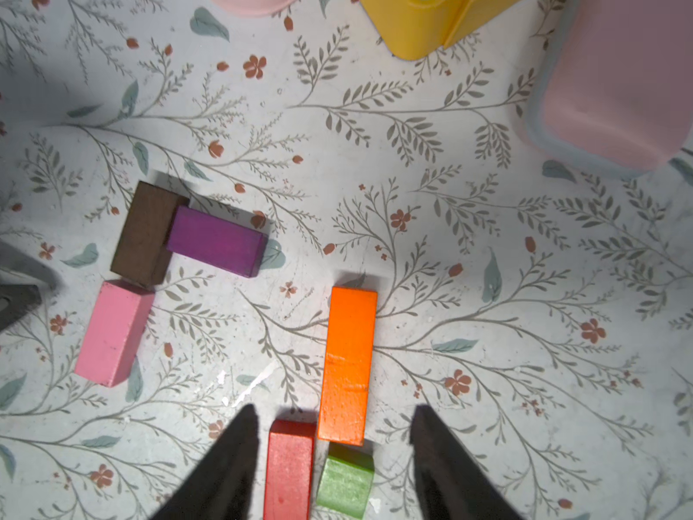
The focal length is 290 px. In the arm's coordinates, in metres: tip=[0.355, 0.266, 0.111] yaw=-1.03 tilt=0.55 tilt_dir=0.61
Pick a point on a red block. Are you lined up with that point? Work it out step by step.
Red block: at (286, 475)
Going straight down, the gripper lands at: (346, 354)
Error right in the image ≈ -0.037 m
Error up in the image ≈ -0.071 m
Image right, in the arm's axes = (cos(yaw), sin(yaw)) = (cos(-1.03), sin(-1.03)) = (0.515, -0.857)
Image up, in the arm's axes = (-sin(yaw), cos(yaw)) = (0.857, 0.515)
Move = error right · image right + error up · image up = -0.037 · (0.515, -0.857) + (-0.071) · (0.857, 0.515) = (-0.080, -0.005) m
Goal = tip + move = (0.355, 0.266) + (-0.080, -0.005) = (0.275, 0.261) m
Length of the move = √((-0.080)² + (-0.005)²) = 0.080 m
Lined up (within 0.02 m)? 0.080 ≥ 0.02, so no
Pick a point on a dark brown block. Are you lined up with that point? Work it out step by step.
Dark brown block: at (142, 255)
Going straight down, the gripper lands at: (346, 354)
Error right in the image ≈ -0.135 m
Error up in the image ≈ 0.057 m
Image right, in the arm's axes = (cos(yaw), sin(yaw)) = (cos(-1.03), sin(-1.03)) = (0.515, -0.857)
Image up, in the arm's axes = (-sin(yaw), cos(yaw)) = (0.857, 0.515)
Move = error right · image right + error up · image up = -0.135 · (0.515, -0.857) + 0.057 · (0.857, 0.515) = (-0.021, 0.145) m
Goal = tip + move = (0.355, 0.266) + (-0.021, 0.145) = (0.334, 0.411) m
Length of the move = √((-0.021)² + 0.145²) = 0.147 m
Lined up (within 0.02 m)? 0.147 ≥ 0.02, so no
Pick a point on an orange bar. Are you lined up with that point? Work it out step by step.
Orange bar: at (341, 427)
Going straight down, the gripper lands at: (346, 354)
Error right in the image ≈ -0.003 m
Error up in the image ≈ -0.042 m
Image right, in the arm's axes = (cos(yaw), sin(yaw)) = (cos(-1.03), sin(-1.03)) = (0.515, -0.857)
Image up, in the arm's axes = (-sin(yaw), cos(yaw)) = (0.857, 0.515)
Move = error right · image right + error up · image up = -0.003 · (0.515, -0.857) + (-0.042) · (0.857, 0.515) = (-0.038, -0.019) m
Goal = tip + move = (0.355, 0.266) + (-0.038, -0.019) = (0.317, 0.247) m
Length of the move = √((-0.038)² + (-0.019)²) = 0.042 m
Lined up (within 0.02 m)? 0.042 ≥ 0.02, so no
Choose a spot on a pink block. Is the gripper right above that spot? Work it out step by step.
Pink block: at (124, 302)
Going straight down, the gripper lands at: (346, 354)
Error right in the image ≈ -0.145 m
Error up in the image ≈ 0.028 m
Image right, in the arm's axes = (cos(yaw), sin(yaw)) = (cos(-1.03), sin(-1.03)) = (0.515, -0.857)
Image up, in the arm's axes = (-sin(yaw), cos(yaw)) = (0.857, 0.515)
Move = error right · image right + error up · image up = -0.145 · (0.515, -0.857) + 0.028 · (0.857, 0.515) = (-0.051, 0.139) m
Goal = tip + move = (0.355, 0.266) + (-0.051, 0.139) = (0.304, 0.405) m
Length of the move = √((-0.051)² + 0.139²) = 0.148 m
Lined up (within 0.02 m)? 0.148 ≥ 0.02, so no
